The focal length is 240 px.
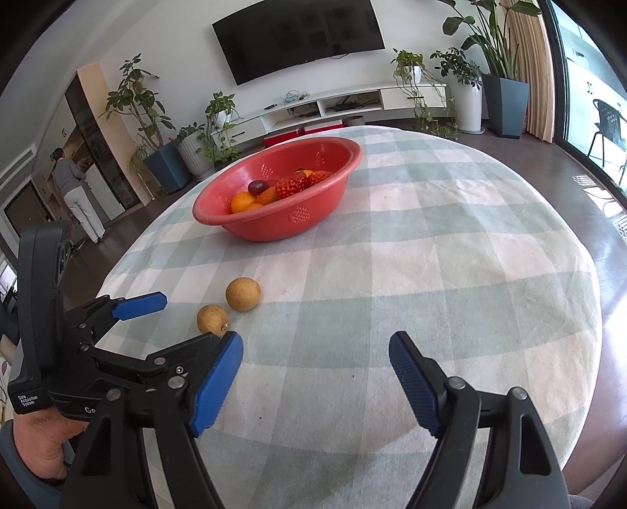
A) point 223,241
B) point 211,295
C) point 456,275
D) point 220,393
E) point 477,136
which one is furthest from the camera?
point 477,136

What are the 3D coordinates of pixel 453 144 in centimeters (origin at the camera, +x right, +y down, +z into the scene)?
(23.6, -21.5, 31.3)

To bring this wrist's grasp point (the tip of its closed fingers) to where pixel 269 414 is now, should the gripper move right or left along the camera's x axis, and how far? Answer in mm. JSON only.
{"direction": "left", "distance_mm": 29}

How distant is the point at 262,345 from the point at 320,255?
0.09 metres

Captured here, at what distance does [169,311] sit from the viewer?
22.2 centimetres

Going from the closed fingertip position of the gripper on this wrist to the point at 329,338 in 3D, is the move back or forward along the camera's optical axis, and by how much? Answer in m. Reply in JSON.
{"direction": "forward", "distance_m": 0.028}

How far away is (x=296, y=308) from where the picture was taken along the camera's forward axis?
0.597ft

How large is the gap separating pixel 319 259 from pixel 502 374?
16.9 centimetres

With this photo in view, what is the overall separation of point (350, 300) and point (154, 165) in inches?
107.15

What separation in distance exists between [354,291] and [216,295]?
13.1 centimetres

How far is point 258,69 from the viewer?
1519mm

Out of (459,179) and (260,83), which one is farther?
(260,83)

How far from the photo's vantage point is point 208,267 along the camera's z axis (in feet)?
0.83

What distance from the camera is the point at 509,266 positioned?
0.470ft

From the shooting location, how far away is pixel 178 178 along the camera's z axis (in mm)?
2123

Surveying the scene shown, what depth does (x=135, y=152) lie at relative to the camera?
78.40 inches

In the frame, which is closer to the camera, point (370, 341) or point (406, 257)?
point (370, 341)

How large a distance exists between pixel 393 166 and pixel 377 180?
4.8cm

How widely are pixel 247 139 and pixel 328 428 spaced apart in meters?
2.19

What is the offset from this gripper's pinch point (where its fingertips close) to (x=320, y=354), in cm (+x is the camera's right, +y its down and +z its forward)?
(0.3, 1.7, 2.2)

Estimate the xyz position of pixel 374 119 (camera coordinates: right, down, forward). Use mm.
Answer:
(557, -1421, 1861)

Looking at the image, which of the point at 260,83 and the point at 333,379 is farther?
the point at 260,83

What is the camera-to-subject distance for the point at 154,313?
22.7 centimetres

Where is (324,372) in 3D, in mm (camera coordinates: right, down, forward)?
(7, 63, 142)

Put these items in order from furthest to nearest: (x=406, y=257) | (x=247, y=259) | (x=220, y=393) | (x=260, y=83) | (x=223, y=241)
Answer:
1. (x=260, y=83)
2. (x=223, y=241)
3. (x=247, y=259)
4. (x=406, y=257)
5. (x=220, y=393)

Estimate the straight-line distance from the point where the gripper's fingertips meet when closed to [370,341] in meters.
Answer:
0.04

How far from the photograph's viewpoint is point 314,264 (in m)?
0.21
